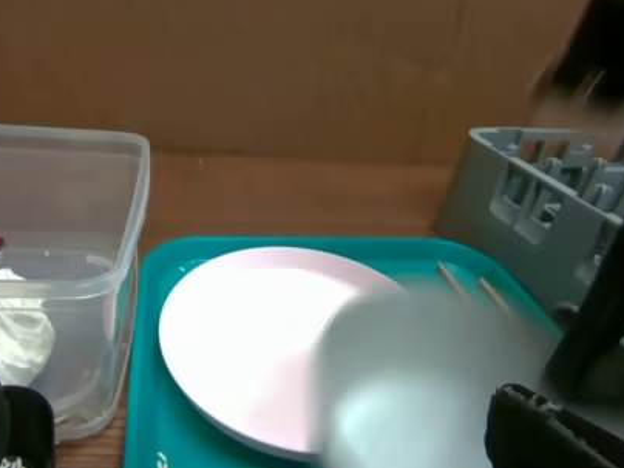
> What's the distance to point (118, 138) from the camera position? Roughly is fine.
It's about 34 centimetres away.
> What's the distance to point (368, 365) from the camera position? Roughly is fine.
It's about 33 centimetres away.
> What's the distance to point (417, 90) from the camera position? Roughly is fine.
It's about 62 centimetres away.
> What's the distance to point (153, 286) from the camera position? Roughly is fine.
It's about 36 centimetres away.
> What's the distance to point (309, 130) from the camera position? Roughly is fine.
It's about 62 centimetres away.
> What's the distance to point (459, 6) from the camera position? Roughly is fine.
It's about 57 centimetres away.
